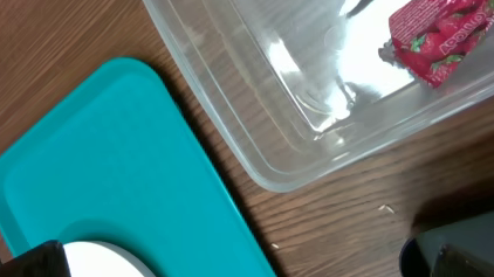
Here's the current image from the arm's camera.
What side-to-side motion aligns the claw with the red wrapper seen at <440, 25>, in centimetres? 10.9 centimetres right
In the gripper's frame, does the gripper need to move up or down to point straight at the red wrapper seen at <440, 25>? up
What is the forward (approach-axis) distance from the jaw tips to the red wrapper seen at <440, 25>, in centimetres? about 14.9 centimetres
